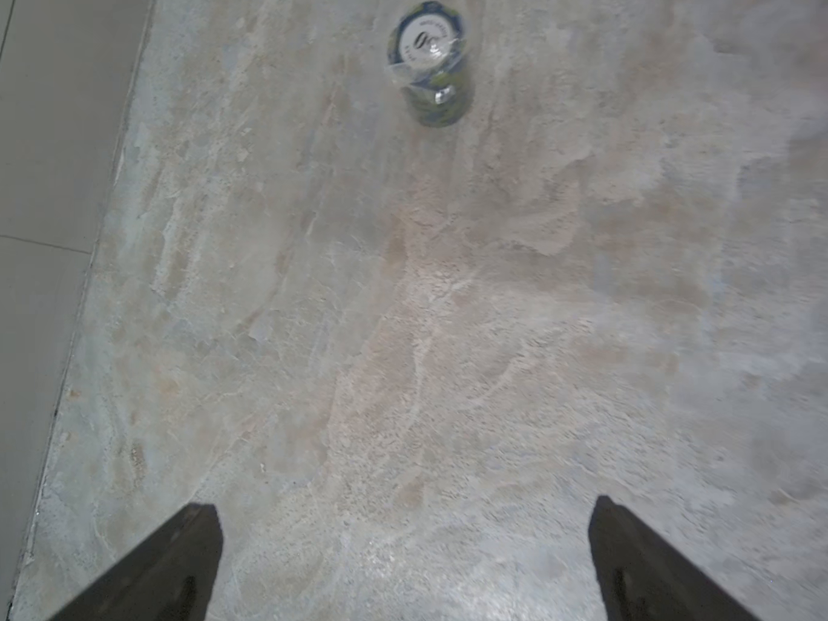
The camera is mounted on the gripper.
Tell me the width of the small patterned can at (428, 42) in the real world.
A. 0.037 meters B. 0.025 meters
A
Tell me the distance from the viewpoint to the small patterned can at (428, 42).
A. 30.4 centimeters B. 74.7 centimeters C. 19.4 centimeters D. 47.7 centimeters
C
